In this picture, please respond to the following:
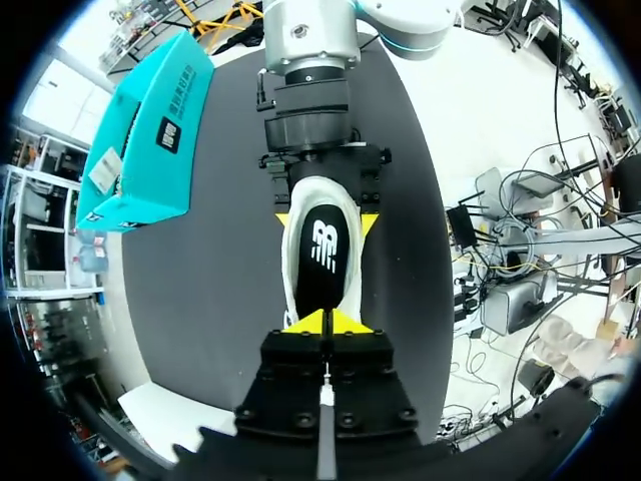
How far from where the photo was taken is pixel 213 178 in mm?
319

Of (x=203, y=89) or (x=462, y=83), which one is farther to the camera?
(x=462, y=83)

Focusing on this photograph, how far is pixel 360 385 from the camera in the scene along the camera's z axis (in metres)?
0.06

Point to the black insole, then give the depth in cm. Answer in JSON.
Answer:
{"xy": [322, 255], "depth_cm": 23.2}

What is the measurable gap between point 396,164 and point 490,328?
99.7cm

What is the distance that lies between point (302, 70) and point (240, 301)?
31.2cm

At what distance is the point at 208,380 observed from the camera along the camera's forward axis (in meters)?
0.30

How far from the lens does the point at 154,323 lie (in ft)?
1.06

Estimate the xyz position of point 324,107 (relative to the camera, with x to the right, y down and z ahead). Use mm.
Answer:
(-1, -111, 159)

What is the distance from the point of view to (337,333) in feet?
0.29

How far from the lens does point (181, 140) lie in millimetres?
291

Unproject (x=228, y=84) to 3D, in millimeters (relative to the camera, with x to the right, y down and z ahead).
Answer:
(-211, -333, 340)

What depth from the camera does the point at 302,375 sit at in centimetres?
6.6

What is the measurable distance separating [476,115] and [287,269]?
154.2cm

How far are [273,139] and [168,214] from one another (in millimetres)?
291

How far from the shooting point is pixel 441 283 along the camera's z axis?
0.26 meters

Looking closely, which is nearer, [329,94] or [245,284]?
[329,94]

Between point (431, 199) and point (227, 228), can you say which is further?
point (227, 228)
